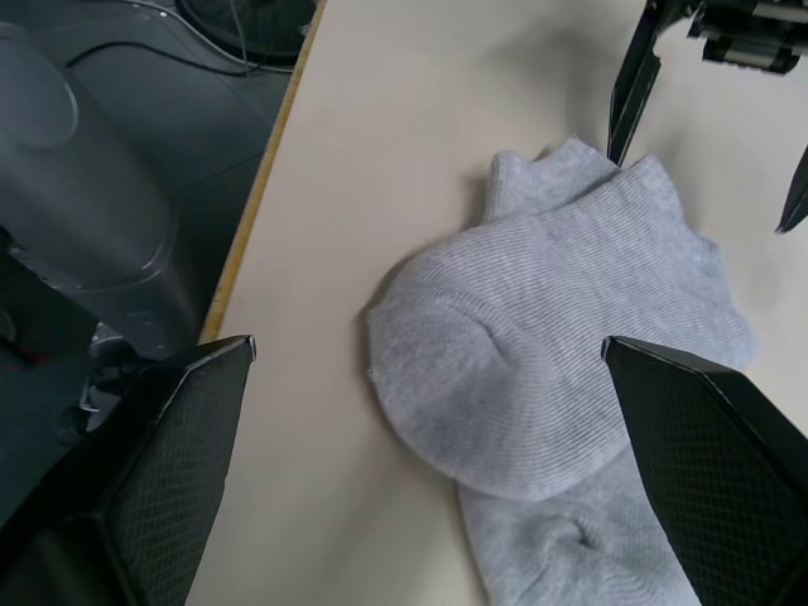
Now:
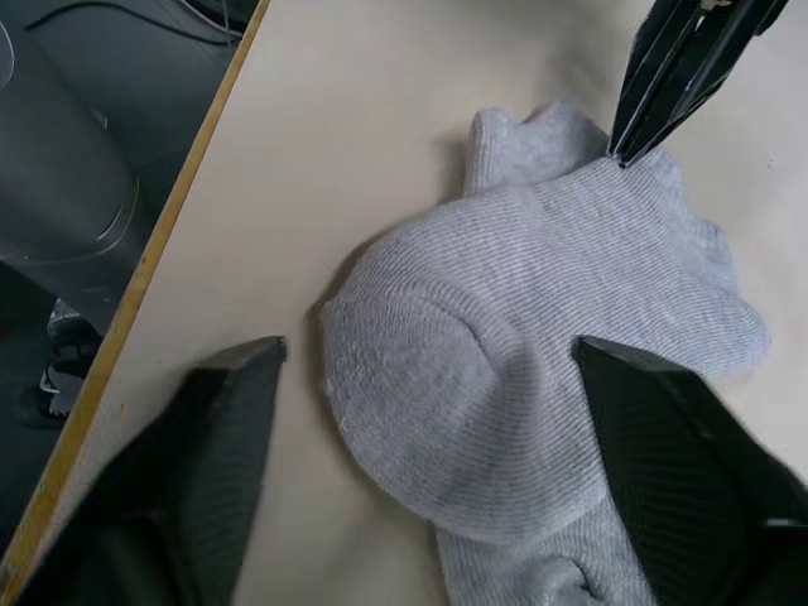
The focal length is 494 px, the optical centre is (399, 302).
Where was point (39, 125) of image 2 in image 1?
[98, 169]
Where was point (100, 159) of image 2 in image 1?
[146, 196]
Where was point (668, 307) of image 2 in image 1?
[656, 316]
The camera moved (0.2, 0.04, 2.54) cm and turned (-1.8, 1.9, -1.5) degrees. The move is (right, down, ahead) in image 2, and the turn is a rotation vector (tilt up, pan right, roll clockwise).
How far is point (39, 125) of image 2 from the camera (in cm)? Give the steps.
Same point in image 1: (98, 169)
Lens distortion: small
With the camera's turn undone = (98, 169) rotated by (1.8, -1.9, 1.5) degrees = (76, 141)
Parallax in x = 76 - 39 = 37 px
Pixels from centre = 76 - 399 = -323 px
Depth = (focal length * move right - pixels from centre * move ahead) / parallax = (494 * 0.2 - (-323) * 2.54) / 37 = (98.8 - (-820.42)) / 37 = 919.22 / 37 = 24.8 cm
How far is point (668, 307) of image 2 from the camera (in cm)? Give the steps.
Same point in image 1: (656, 316)
Lens distortion: small
With the camera's turn undone = (656, 316) rotated by (1.8, -1.9, 1.5) degrees = (635, 307)
Parallax in x = 635 - 668 = -33 px
Pixels from centre = 635 - 399 = 236 px
Depth = (focal length * move right - pixels from centre * move ahead) / parallax = (494 * 0.2 - 236 * 2.54) / (-33) = (98.8 - 599.44) / (-33) = -500.64 / (-33) = 15.2 cm
